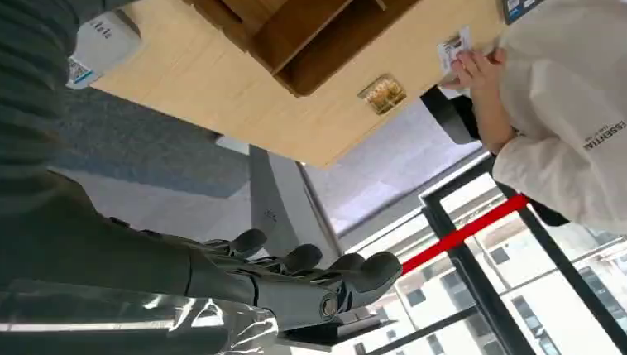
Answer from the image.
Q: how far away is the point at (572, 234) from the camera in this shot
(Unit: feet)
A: 10.6
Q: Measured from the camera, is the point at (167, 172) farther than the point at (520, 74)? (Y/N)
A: Y
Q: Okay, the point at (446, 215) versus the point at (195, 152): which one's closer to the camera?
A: point at (195, 152)
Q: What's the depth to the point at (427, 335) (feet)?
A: 11.3
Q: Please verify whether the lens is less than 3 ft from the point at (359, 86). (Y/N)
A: Y
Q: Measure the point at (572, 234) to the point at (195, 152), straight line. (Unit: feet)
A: 10.9
